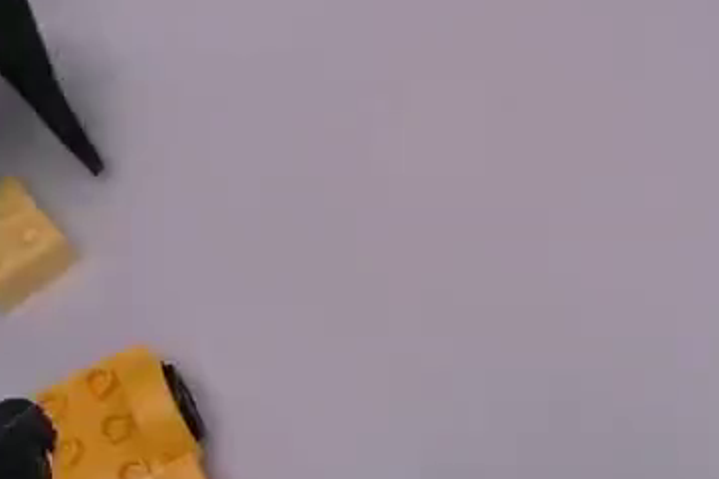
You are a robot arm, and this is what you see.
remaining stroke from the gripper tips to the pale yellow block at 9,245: 16.6 centimetres.
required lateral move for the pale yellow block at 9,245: Left.
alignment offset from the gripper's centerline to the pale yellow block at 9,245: Left: 15.0 centimetres and down: 7.9 centimetres.
